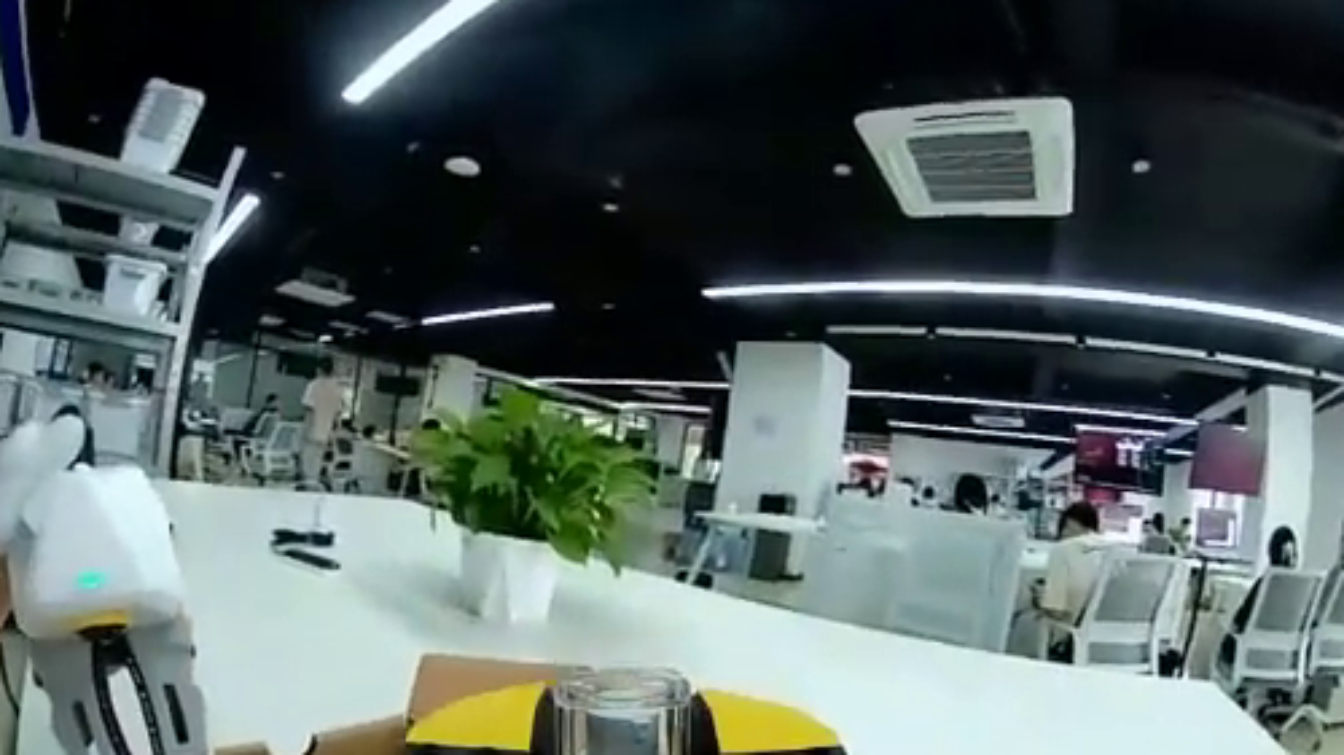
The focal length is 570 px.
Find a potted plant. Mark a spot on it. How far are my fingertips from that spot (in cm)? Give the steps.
Where the fingertips would meet: at (651, 668), depth: about 12.8 cm
Potted plant: at (536, 487), depth: about 75.7 cm
Forward = object depth - fingertip depth = 75.7 - 12.8 = 62.9 cm
Right of the fingertips: about -10.3 cm
Down from the fingertips: about 1.2 cm
Total distance = sqrt(forward^2 + right^2 + down^2) = sqrt(62.9^2 + (-10.3)^2 + 1.2^2) = 63.7 cm
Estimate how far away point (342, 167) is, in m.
3.294
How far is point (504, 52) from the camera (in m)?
2.177
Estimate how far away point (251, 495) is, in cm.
135.7
